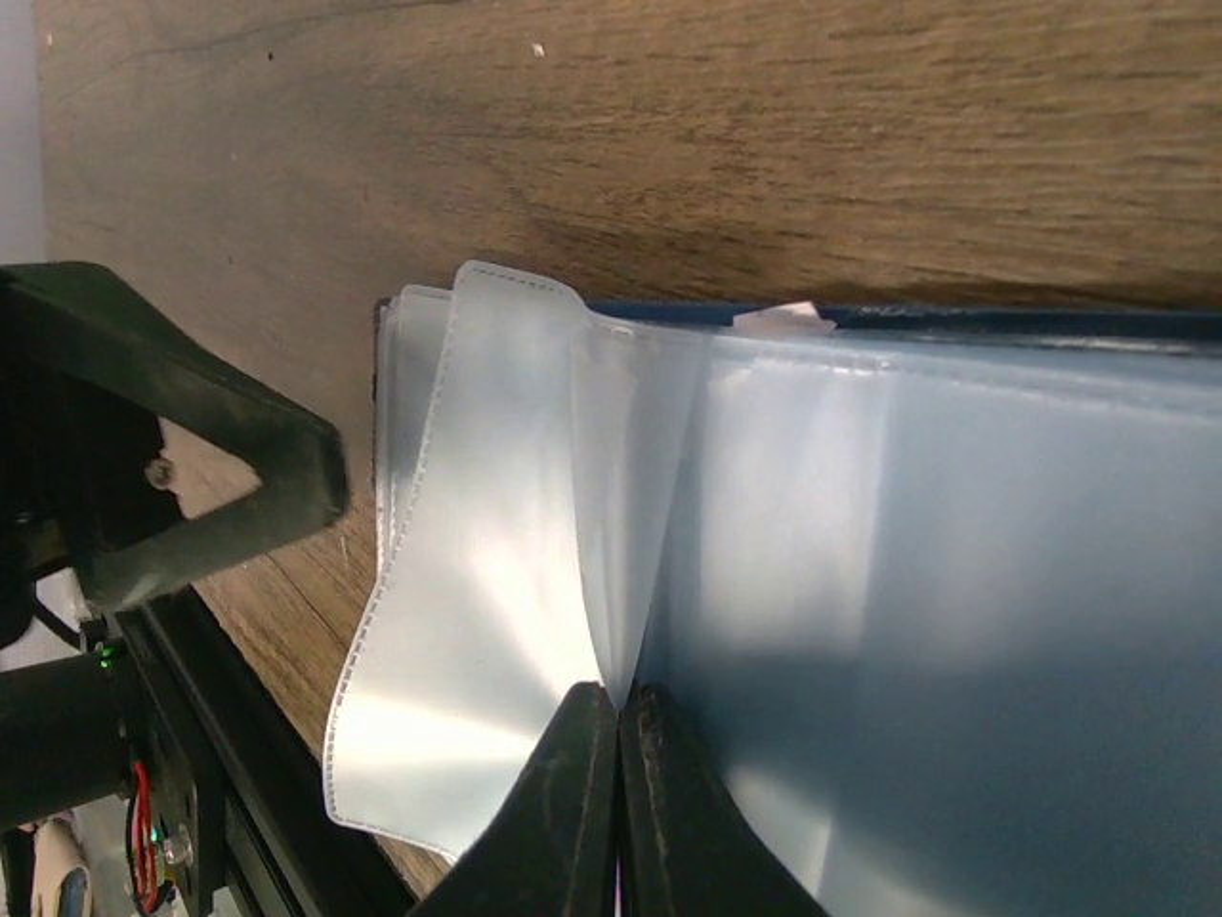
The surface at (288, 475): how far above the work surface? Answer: ~29mm
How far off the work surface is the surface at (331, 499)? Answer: ~25mm
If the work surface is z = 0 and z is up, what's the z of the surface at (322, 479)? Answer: ~26mm
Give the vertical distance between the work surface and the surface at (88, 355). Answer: ~48mm
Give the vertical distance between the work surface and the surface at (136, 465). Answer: ~38mm
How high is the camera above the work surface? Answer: ~72mm
